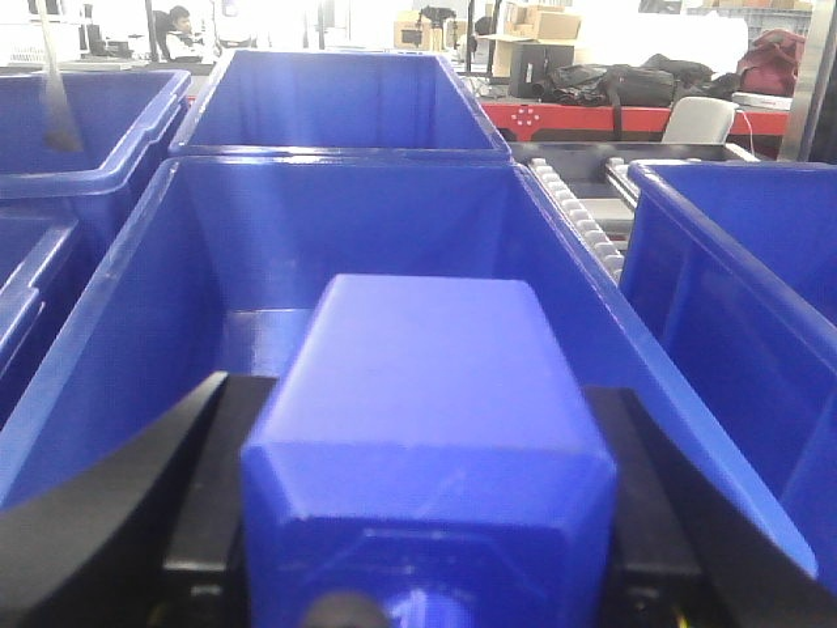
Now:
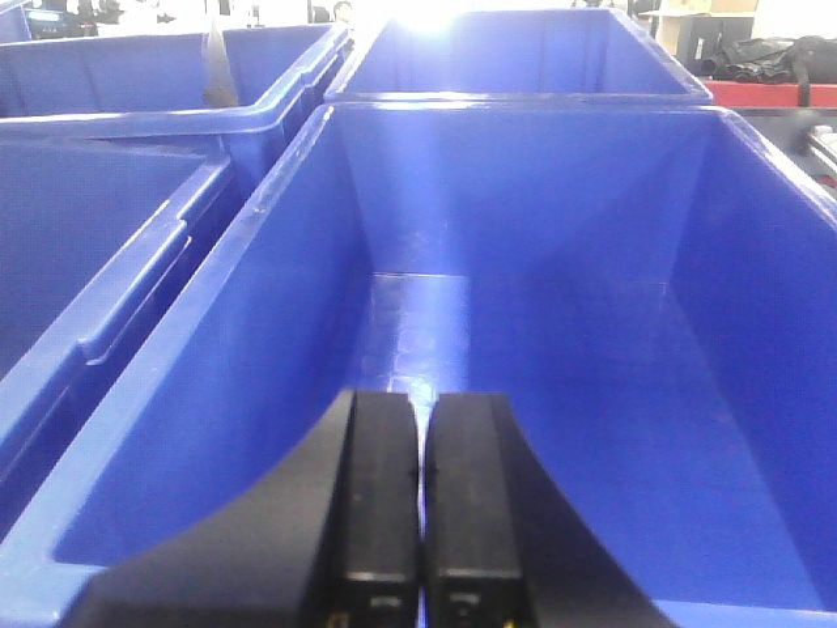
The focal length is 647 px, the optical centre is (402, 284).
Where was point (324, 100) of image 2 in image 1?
[169, 153]
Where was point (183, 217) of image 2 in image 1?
[35, 284]
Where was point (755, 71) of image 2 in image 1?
[576, 95]
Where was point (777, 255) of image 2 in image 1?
[552, 290]
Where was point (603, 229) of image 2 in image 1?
[430, 263]
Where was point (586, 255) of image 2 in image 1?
hidden
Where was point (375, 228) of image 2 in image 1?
[227, 270]
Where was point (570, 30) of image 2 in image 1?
[403, 74]
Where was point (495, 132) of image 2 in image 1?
[331, 183]
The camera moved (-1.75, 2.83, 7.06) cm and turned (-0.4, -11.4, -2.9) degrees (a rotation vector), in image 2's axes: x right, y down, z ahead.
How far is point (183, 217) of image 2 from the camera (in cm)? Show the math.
Same point in image 1: (35, 284)
Lens distortion: small
Without the rotation = (35, 284) rotated by (0.4, 11.4, 2.9) degrees = (190, 266)
Shift in y = 266 - 217 = 49 px
Pixels from centre = 266 - 284 = -18 px
Depth = (focal length * move down - pixels from centre * move ahead) / shift = (647 * 2.83 - (-18) * 7.06) / 49 = (1831.01 - (-127.08)) / 49 = 1958.09 / 49 = 40.0 cm
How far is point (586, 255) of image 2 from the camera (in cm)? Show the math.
Same point in image 1: hidden, so can't triangulate
Estimated depth ~ 60.1 cm
